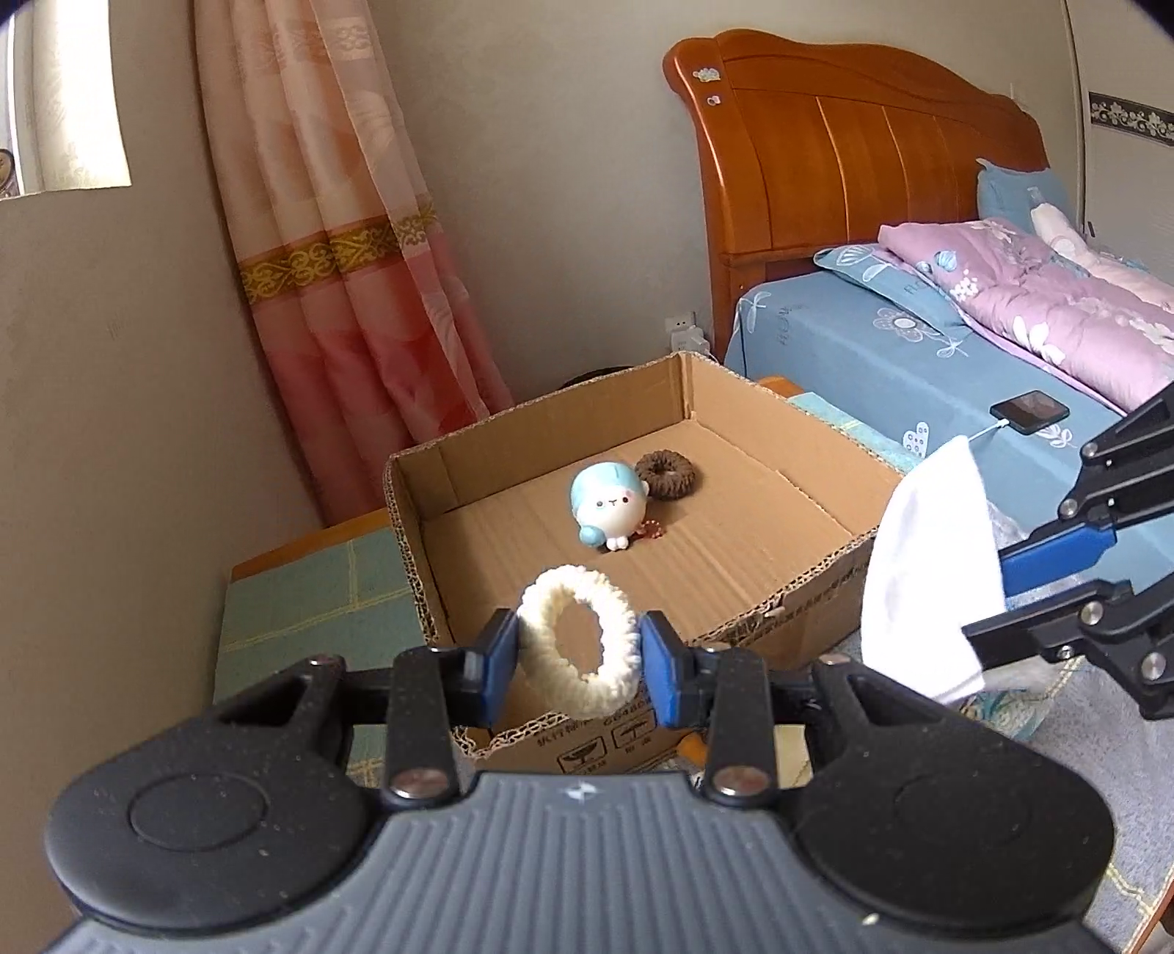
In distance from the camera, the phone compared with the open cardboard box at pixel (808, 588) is farther.
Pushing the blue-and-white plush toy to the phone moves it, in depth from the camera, farther
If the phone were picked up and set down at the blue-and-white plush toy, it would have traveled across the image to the left.
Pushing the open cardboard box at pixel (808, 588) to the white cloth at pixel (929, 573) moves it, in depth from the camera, closer
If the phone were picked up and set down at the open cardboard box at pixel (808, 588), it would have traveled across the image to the left.
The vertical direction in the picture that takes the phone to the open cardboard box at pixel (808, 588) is down.
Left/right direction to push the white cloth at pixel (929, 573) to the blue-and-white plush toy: left.
